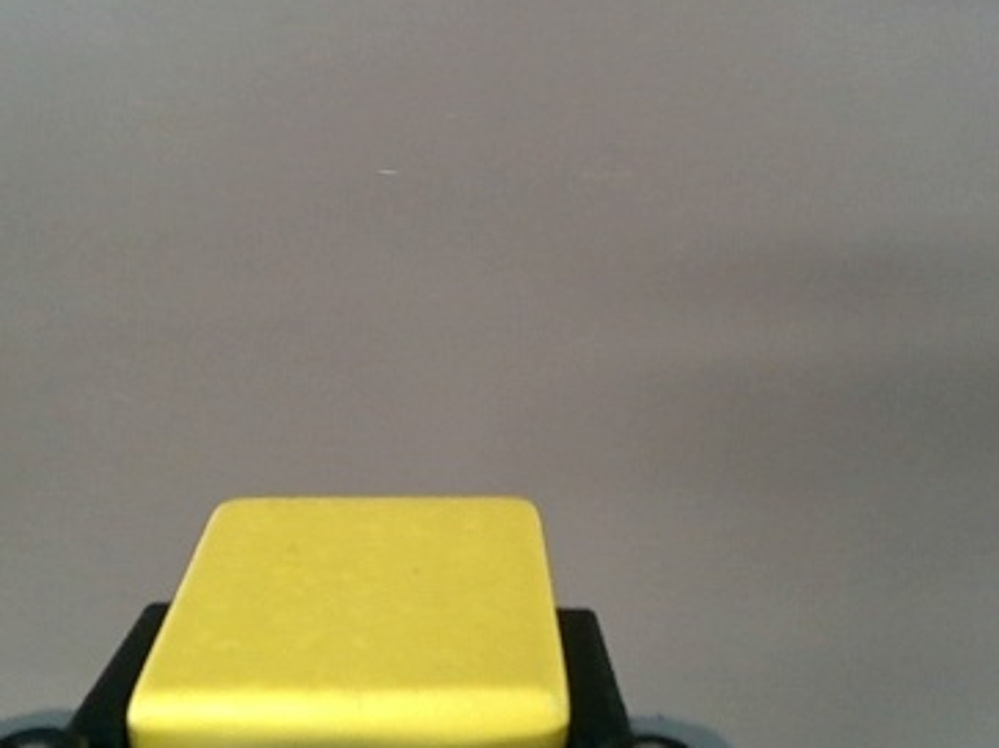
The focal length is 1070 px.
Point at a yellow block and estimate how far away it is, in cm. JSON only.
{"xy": [350, 702], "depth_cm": 12.0}
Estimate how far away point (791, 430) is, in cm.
57.0
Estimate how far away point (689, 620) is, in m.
0.598
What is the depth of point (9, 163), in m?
0.542
